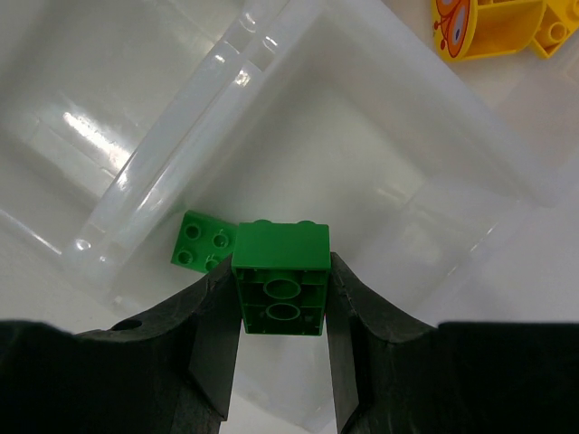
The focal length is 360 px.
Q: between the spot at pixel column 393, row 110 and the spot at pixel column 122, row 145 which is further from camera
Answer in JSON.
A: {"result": "spot at pixel column 122, row 145"}
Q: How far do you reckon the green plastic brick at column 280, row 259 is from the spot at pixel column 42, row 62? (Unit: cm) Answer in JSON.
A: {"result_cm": 17.7}
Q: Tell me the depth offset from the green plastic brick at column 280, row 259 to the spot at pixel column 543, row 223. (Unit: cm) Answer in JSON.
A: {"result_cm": 10.3}
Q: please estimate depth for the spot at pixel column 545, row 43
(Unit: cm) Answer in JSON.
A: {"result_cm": 17.4}
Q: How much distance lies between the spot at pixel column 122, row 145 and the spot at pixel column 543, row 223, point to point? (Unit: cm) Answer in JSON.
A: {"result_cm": 25.8}
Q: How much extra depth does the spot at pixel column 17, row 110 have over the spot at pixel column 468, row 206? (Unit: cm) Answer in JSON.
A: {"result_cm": 3.4}
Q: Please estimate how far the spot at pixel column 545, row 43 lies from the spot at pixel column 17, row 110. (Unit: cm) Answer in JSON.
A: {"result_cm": 27.9}
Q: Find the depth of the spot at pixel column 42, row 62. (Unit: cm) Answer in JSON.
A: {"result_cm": 18.8}
